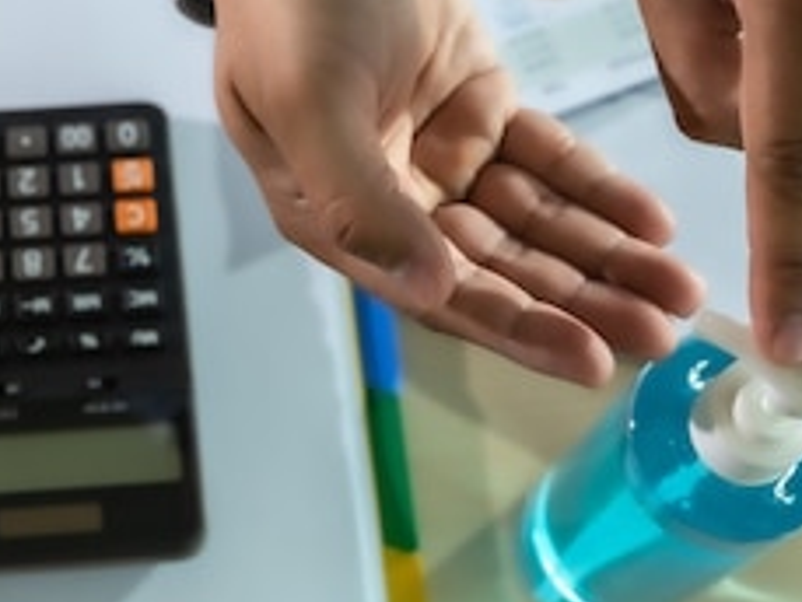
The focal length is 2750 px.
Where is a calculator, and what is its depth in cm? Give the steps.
Pixel: (36, 341)
Endpoints: (26, 110), (50, 565)
Size in the image = sqrt((50 - 26)^2 + (565 - 110)^2) = 456 px
Real size: about 15.1 cm
Distance from the camera = focal length * real size / size in the image = 2750 * 15.1 / 456 = 91.1 cm
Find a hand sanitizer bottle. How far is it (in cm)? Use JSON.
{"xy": [684, 481], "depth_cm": 84.8}
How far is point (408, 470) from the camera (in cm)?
93.8
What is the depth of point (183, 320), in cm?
91.9
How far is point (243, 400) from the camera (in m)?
0.93
